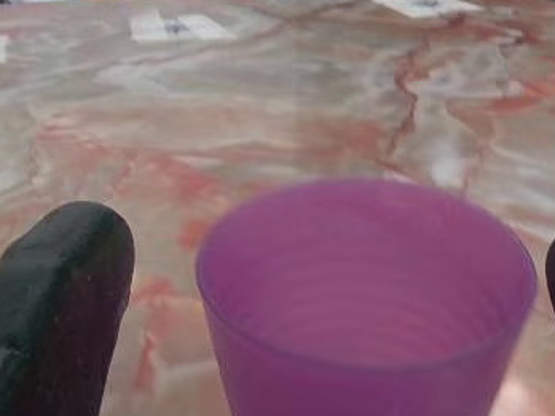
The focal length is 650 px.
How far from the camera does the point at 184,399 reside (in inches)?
8.44

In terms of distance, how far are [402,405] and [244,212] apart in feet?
0.208

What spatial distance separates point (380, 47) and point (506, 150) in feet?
0.767

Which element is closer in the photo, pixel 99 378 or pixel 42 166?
pixel 99 378

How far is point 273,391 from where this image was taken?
0.124 metres

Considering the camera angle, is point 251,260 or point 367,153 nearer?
point 251,260

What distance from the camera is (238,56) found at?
1.850 ft

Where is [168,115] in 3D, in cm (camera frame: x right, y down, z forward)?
(-7.3, -6.3, 44.2)

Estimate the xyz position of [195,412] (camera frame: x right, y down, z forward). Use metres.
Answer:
(-0.026, 0.065, 0.209)

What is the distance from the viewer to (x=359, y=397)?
11.6 centimetres

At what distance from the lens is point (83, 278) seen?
0.081 m

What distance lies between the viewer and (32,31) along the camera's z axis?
0.656 meters

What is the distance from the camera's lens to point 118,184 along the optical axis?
0.353 m

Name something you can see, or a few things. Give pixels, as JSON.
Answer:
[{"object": "cup", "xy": [364, 351]}]

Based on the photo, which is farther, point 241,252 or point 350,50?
point 350,50

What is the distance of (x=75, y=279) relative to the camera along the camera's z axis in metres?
0.079

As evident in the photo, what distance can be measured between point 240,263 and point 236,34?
508mm

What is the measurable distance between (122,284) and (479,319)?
8.8 cm
